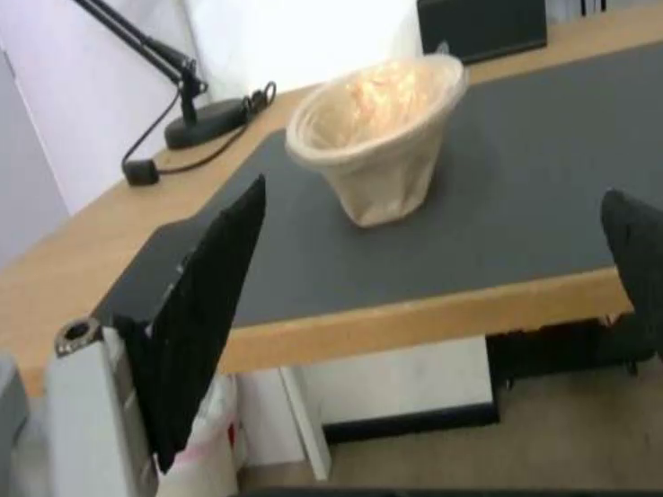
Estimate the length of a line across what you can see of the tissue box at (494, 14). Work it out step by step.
Real size ~ 19.0 cm
Edges: (421, 32), (544, 3)
Size in pixels = sqrt((544 - 421)**2 + (32 - 3)**2) = 126 px
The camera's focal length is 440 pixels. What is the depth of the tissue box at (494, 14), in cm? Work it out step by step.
Depth = focal length * real size / size in pixels = 440 * 19.0 / 126 = 66.3 cm
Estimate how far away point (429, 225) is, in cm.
34.5
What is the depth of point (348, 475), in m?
1.171
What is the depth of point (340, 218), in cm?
38.9
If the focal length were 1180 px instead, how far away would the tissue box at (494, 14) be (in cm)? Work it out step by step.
Depth = focal length * real size / size in pixels = 1180 * 19.0 / 126 = 177.9 cm
